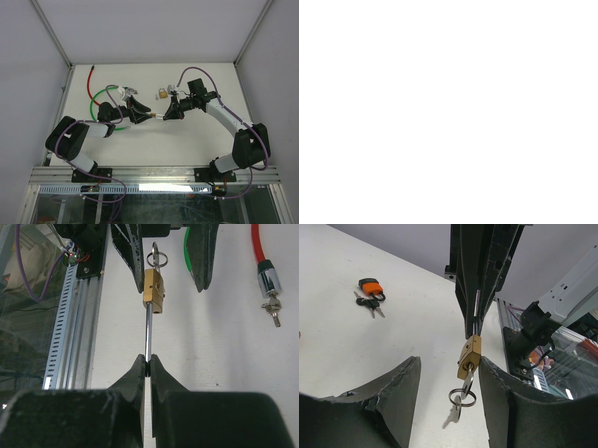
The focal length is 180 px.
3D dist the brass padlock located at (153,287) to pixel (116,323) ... 10 in
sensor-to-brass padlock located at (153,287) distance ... 5 in
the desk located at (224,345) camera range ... 12 in
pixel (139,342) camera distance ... 14 in
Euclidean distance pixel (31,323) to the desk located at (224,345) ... 23 in
